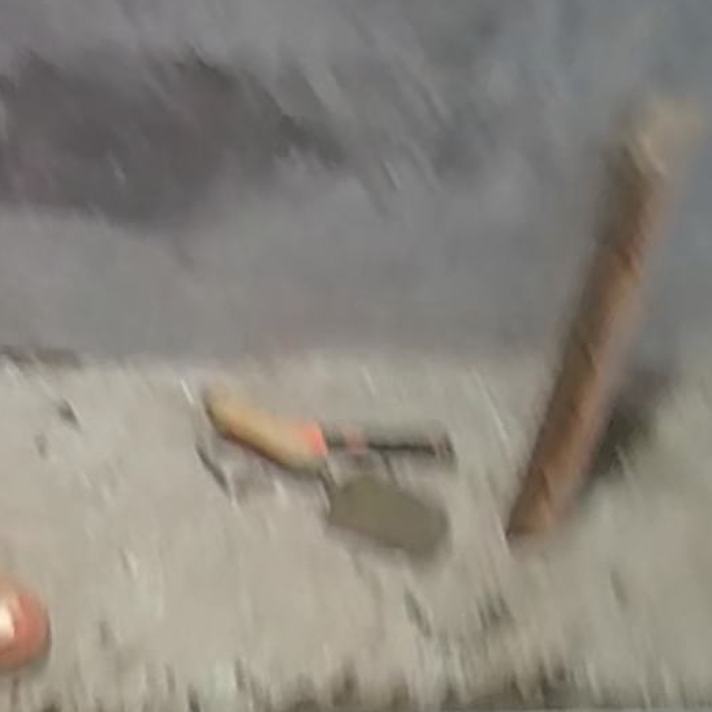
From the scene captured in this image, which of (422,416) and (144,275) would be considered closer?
(144,275)

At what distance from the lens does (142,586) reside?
993 millimetres

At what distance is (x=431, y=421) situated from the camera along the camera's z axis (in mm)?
1151

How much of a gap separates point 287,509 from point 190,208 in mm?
342

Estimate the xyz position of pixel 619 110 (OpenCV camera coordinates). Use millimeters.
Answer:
(232, -216, 885)

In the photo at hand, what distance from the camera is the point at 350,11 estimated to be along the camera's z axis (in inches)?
31.72

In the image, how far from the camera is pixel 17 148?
87.5cm

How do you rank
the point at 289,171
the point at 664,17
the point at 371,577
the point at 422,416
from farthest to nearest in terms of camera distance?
the point at 422,416 > the point at 371,577 > the point at 289,171 > the point at 664,17

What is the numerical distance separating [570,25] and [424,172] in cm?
18.2

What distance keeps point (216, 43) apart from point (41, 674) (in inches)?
24.42

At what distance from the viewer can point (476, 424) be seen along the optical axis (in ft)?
3.862

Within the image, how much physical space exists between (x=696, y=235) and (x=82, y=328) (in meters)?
0.657

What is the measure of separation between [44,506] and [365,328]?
407 millimetres

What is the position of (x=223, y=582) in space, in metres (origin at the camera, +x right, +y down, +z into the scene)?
(-0.139, 0.238, 1.004)

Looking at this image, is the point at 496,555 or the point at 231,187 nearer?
the point at 231,187

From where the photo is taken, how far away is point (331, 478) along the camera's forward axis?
1087mm

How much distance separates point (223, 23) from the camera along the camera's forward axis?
793 millimetres

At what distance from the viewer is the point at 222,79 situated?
0.829 m

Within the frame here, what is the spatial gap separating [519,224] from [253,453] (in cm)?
38.1

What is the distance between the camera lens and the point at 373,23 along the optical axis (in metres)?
0.817

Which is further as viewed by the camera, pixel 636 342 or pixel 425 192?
pixel 636 342

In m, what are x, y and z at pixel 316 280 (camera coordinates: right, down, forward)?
(-0.043, -0.079, 1.038)

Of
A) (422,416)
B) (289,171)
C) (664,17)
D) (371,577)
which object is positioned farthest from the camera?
(422,416)
